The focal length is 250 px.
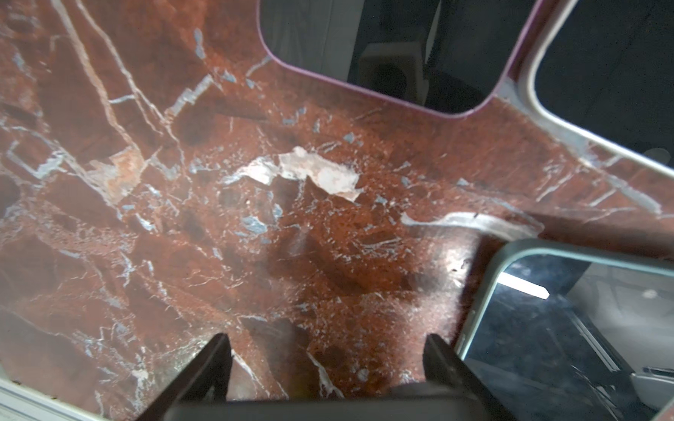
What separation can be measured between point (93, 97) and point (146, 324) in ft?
0.381

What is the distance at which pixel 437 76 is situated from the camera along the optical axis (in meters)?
0.072

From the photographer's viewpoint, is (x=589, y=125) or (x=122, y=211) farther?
(x=122, y=211)

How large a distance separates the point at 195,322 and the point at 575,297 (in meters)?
0.168

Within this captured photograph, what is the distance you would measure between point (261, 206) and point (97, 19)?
84mm

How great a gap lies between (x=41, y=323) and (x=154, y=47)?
198mm

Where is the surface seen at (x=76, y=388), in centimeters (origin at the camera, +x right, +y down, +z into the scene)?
(-19.8, 12.6, 19.0)

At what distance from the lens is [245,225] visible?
109 mm

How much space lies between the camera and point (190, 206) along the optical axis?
11.0 cm

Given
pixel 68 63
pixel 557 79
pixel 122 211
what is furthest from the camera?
pixel 122 211

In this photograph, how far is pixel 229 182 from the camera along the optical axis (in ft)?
0.335

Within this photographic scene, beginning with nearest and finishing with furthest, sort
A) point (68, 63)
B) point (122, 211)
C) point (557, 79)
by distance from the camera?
point (557, 79)
point (68, 63)
point (122, 211)

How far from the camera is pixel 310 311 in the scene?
0.398ft

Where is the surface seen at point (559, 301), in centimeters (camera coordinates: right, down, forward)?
(7.6, 2.9, 9.0)

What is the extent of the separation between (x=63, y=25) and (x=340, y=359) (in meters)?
0.173

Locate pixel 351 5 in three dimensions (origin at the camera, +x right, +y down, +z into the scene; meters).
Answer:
(0.004, -0.053, 0.069)

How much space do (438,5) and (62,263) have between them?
210 mm

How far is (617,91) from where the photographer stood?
0.219 ft

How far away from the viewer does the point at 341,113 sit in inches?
3.36

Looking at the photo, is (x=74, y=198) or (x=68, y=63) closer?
(x=68, y=63)

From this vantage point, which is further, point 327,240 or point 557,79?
point 327,240

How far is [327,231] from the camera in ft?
0.339

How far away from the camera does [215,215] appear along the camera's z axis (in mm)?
109
